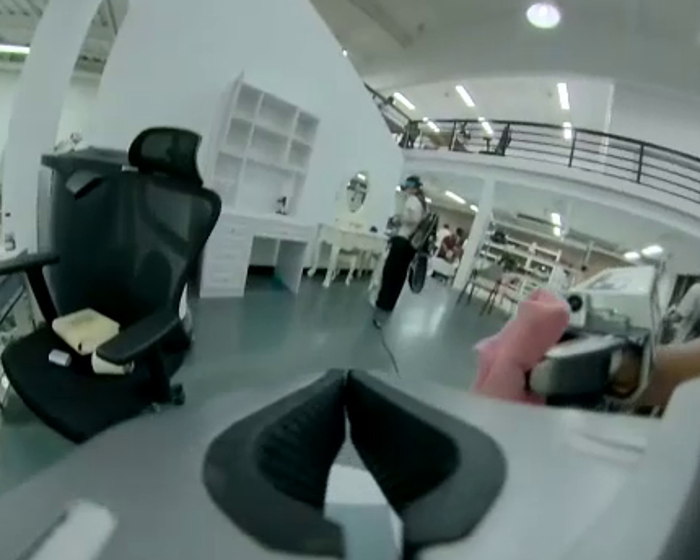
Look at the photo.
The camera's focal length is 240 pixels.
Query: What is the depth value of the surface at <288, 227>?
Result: About 2377 millimetres from the camera.
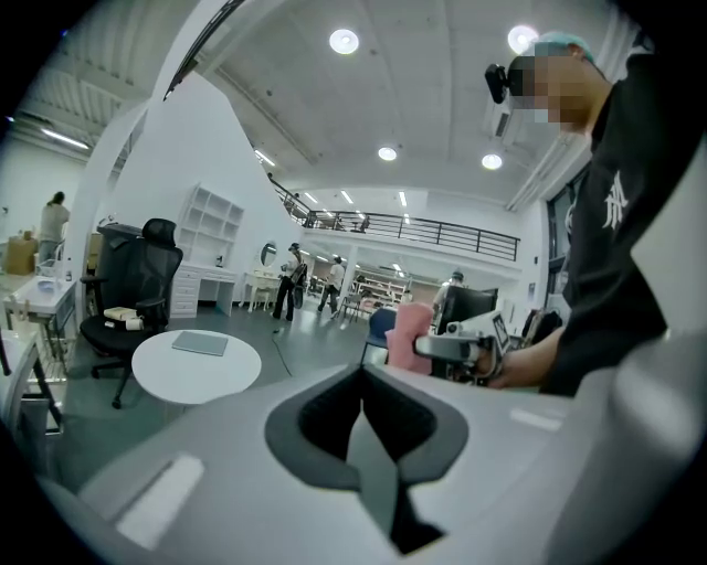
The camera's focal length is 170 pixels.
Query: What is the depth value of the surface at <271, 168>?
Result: About 6387 millimetres from the camera.
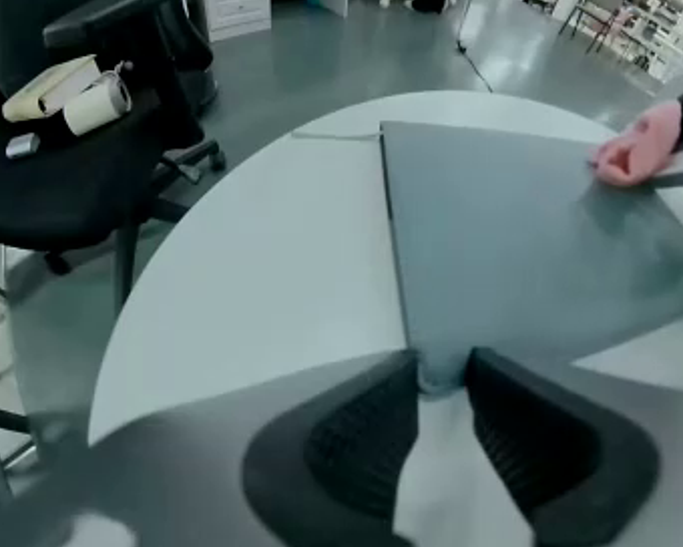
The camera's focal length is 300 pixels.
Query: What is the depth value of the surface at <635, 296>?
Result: About 116 millimetres from the camera.
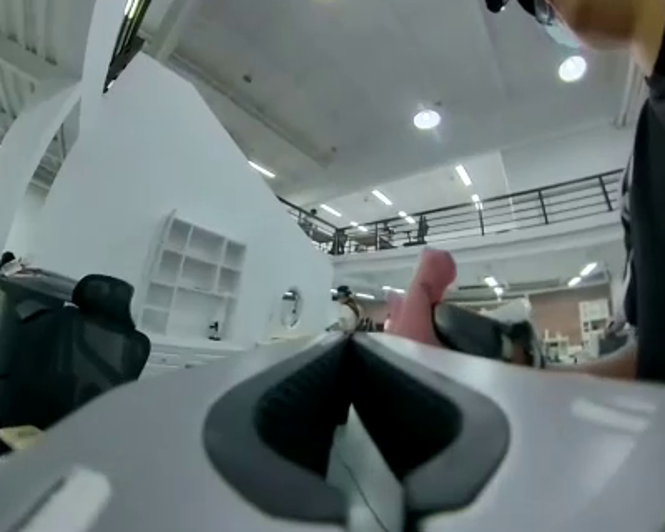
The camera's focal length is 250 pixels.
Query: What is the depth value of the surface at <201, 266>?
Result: About 2810 millimetres from the camera.
